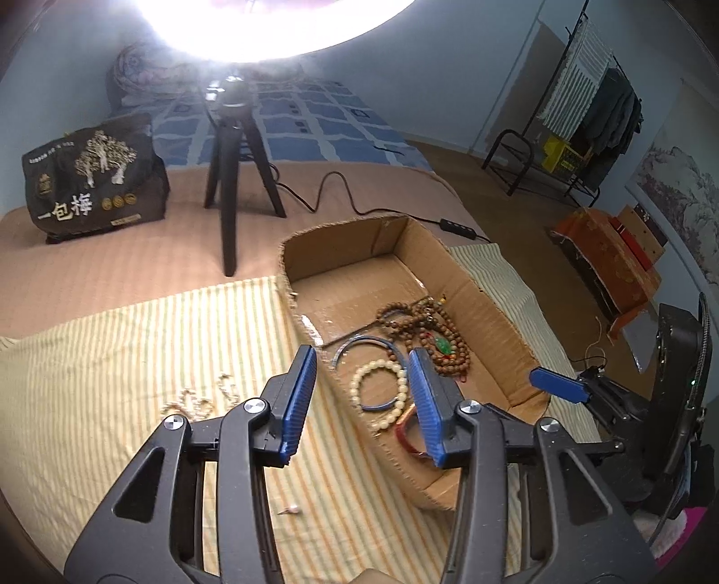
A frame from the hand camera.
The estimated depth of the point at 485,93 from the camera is 1.445m.
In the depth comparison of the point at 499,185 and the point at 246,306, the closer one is the point at 246,306.
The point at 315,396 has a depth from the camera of 0.219m.
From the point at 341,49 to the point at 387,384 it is 1.556m.
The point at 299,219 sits 0.363m from the camera.
